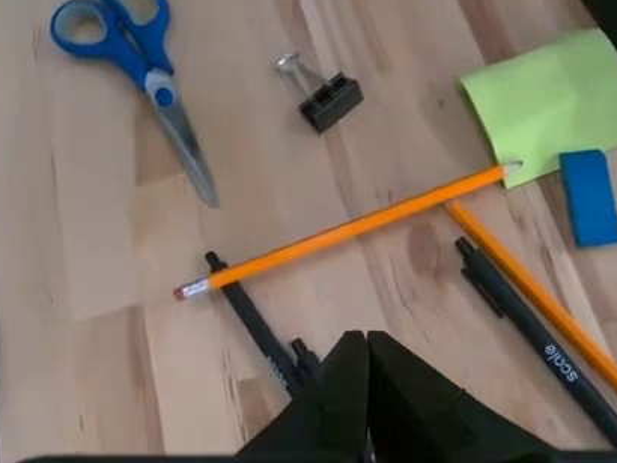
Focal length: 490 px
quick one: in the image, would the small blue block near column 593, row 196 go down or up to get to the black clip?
up
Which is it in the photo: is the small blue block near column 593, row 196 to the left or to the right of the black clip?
right
